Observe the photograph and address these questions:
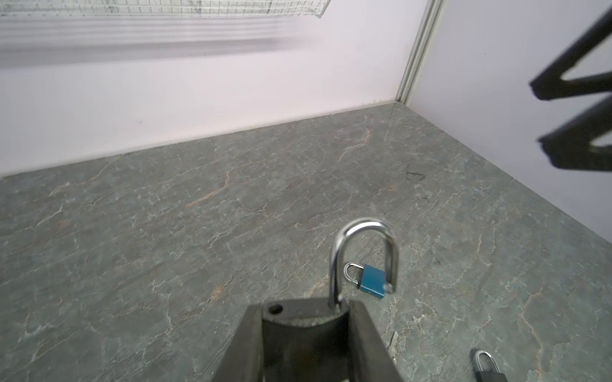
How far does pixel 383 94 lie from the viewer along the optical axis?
841 millimetres

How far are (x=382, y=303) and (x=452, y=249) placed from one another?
0.563 feet

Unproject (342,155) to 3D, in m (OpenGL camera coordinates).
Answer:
(0.087, 0.082, -0.599)

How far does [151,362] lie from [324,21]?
2.260 feet

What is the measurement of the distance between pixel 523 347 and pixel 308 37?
66.9cm

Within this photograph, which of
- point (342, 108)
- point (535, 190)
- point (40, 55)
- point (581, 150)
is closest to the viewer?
point (581, 150)

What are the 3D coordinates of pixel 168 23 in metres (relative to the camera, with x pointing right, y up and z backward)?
(-0.266, 0.302, -0.460)

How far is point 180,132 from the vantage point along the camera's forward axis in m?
0.584

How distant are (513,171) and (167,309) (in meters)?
0.784

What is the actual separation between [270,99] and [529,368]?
65.7 centimetres

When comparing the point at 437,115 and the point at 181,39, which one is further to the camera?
the point at 437,115

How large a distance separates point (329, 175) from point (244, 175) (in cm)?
18.1

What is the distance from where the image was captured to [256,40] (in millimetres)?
552

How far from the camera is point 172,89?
528mm

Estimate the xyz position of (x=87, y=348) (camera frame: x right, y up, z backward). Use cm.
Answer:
(-25.4, -17.0, -29.2)

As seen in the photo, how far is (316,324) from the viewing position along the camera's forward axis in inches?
3.51

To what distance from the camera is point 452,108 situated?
734mm

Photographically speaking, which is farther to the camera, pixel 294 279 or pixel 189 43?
pixel 189 43

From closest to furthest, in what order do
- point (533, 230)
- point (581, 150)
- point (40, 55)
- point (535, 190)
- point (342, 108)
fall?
1. point (581, 150)
2. point (40, 55)
3. point (533, 230)
4. point (535, 190)
5. point (342, 108)

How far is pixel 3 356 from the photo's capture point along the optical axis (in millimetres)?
279

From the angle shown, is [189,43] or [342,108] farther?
[342,108]

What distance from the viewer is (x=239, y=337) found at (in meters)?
0.077

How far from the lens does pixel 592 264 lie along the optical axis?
453 mm
